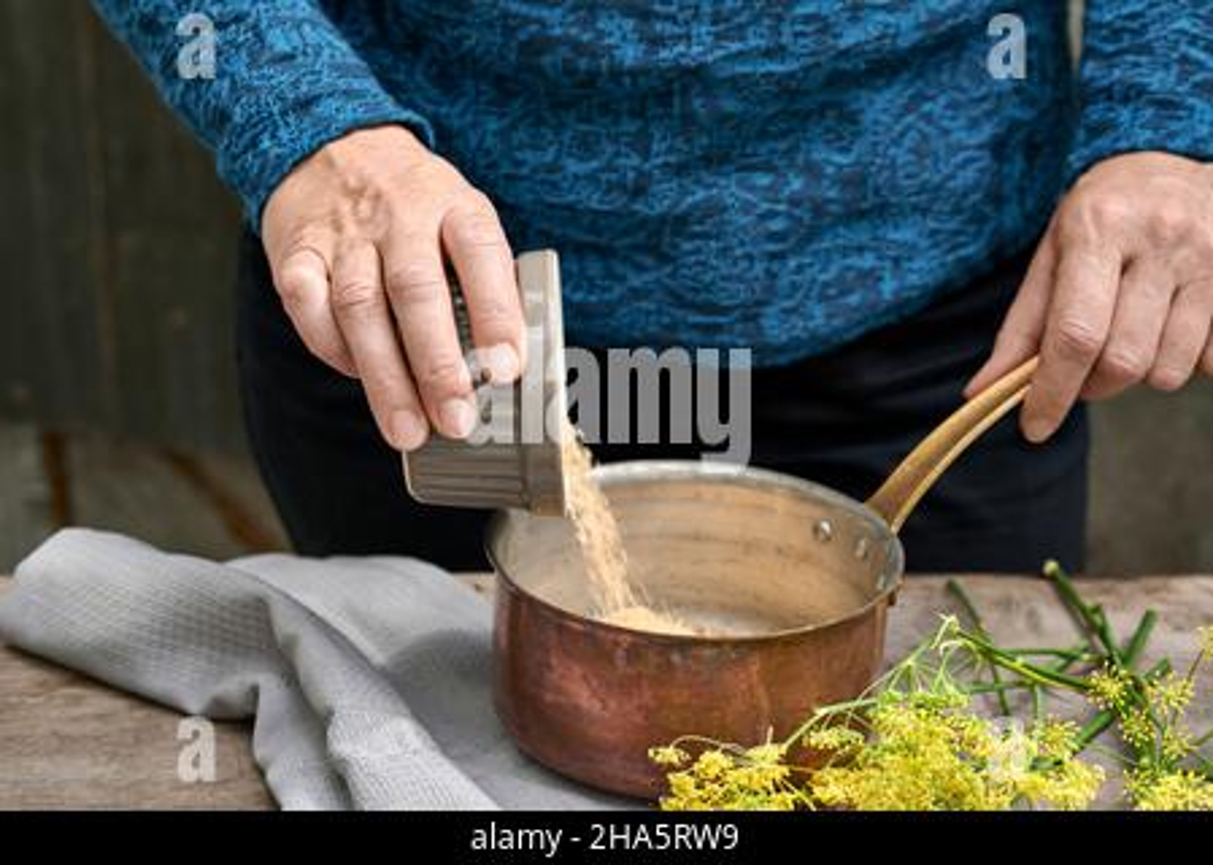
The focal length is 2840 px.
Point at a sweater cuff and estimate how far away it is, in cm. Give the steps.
Pixel: (303, 133)
Endpoints: (220, 171), (390, 98)
Size in the image = sqrt((390 - 220)^2 + (171 - 98)^2) = 185 px
Actual size: about 7.4 cm
Distance from the camera = focal length * actual size / size in the image = 2840 * 7.4 / 185 = 113.6 cm
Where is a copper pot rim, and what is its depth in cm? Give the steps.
Pixel: (733, 477)
Endpoints: (484, 547), (900, 547)
Size in the image = 900 - 484 = 416 px
Actual size: about 16.7 cm
Distance from the camera = focal length * actual size / size in the image = 2840 * 16.7 / 416 = 114.0 cm
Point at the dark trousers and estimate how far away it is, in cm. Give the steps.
Pixel: (790, 439)
Endpoints: (255, 439), (1081, 447)
Size in the image = sqrt((1081 - 255)^2 + (447 - 439)^2) = 826 px
Actual size: about 39.6 cm
Distance from the camera = focal length * actual size / size in the image = 2840 * 39.6 / 826 = 136.2 cm
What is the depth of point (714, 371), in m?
1.287
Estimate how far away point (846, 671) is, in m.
1.032
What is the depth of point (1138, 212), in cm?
118.6
